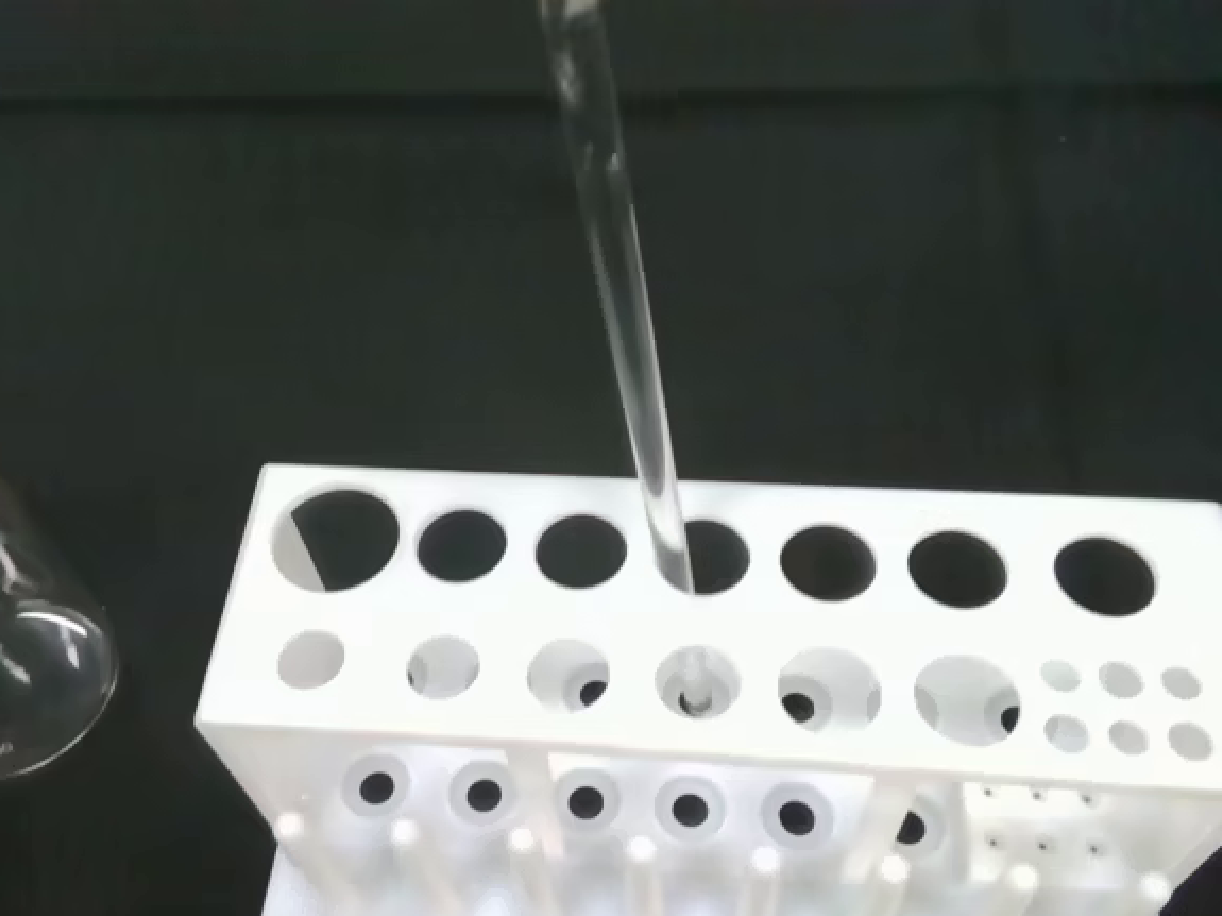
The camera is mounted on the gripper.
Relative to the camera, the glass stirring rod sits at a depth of 17 centimetres.
